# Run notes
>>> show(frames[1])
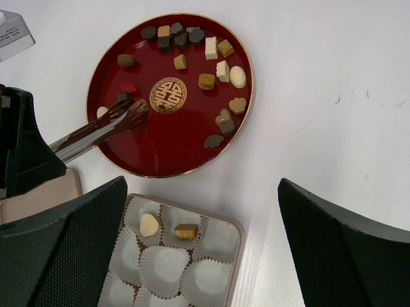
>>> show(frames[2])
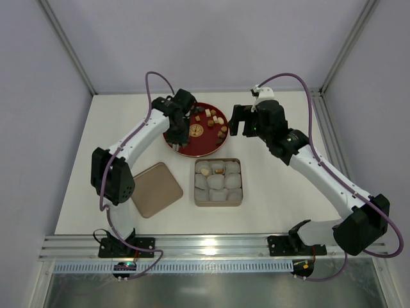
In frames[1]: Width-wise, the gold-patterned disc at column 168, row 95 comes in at 2.7 inches.
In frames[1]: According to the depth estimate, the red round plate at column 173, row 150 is 16.5 inches from the camera.
